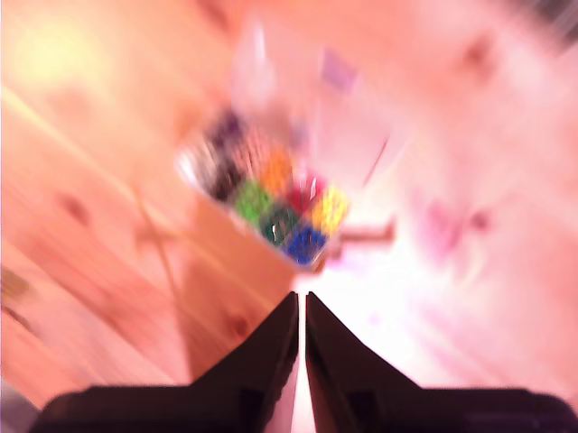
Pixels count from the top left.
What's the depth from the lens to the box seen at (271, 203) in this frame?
Looks like 30.7 cm.
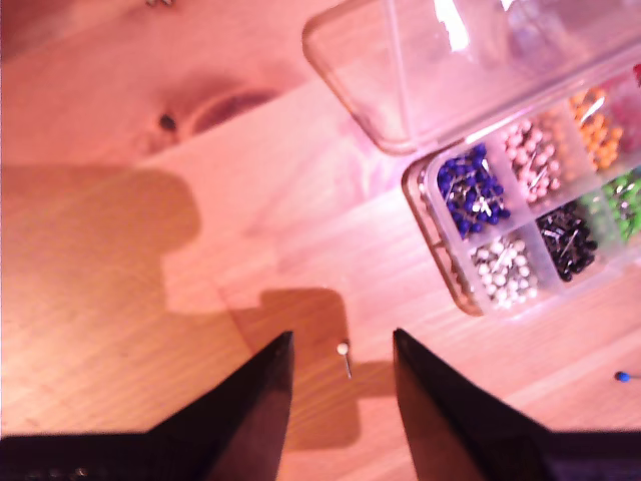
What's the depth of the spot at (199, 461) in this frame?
Looks like 6.8 cm.
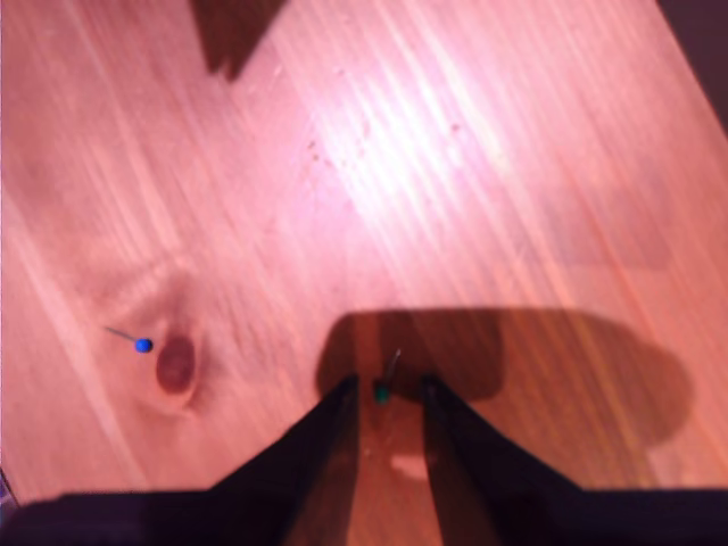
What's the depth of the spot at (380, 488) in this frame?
Looks like 13.8 cm.
